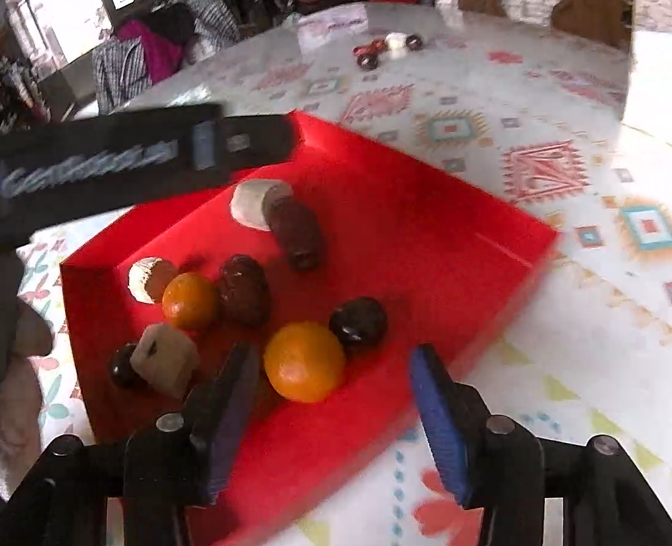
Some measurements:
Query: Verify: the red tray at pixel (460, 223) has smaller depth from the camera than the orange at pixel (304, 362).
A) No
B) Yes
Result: A)
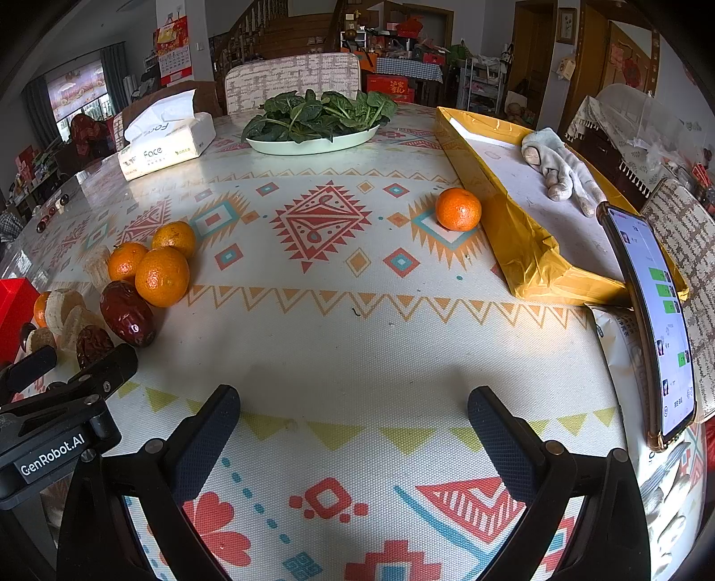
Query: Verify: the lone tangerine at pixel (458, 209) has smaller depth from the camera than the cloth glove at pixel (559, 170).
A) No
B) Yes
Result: B)
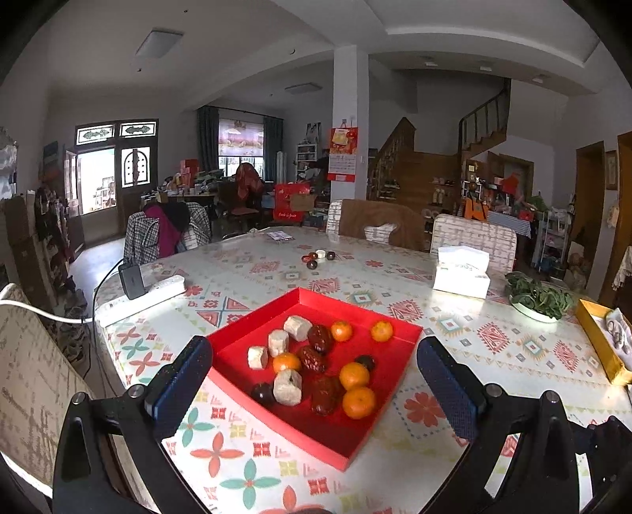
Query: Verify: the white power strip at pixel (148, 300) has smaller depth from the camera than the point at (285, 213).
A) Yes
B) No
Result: A)
